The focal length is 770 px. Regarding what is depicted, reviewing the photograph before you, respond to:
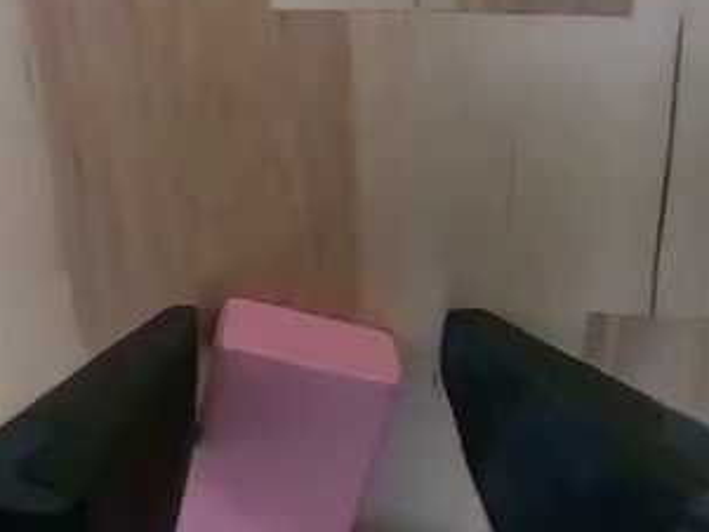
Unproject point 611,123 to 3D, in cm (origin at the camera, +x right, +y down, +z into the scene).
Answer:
(2.9, -1.6, 9.0)

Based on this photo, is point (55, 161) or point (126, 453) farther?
point (55, 161)

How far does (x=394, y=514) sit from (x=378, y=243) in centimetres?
4.3

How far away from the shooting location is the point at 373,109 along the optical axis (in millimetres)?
89

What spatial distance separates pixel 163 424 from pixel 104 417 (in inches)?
0.42

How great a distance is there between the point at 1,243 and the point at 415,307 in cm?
5.5

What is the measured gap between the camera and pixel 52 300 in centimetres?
10.0

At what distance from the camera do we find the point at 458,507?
0.374ft

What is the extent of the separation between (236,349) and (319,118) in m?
0.03

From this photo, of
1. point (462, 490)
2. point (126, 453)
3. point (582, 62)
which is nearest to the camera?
point (126, 453)

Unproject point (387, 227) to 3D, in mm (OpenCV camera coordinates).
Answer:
(4, -5, 95)

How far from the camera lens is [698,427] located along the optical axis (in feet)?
0.25

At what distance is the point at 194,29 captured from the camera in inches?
3.33

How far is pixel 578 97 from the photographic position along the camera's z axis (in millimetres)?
89

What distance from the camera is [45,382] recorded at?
0.10 m

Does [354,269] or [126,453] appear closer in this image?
[126,453]

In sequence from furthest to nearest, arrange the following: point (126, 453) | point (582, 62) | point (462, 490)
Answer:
point (462, 490) > point (582, 62) > point (126, 453)

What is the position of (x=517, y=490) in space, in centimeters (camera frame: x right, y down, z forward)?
(1.8, 2.5, 9.1)

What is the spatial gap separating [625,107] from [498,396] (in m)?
0.04

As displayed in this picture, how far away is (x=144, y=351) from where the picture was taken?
0.280 ft

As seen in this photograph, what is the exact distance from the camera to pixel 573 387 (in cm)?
8.3

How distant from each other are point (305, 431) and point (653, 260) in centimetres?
4.7

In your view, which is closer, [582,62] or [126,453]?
[126,453]
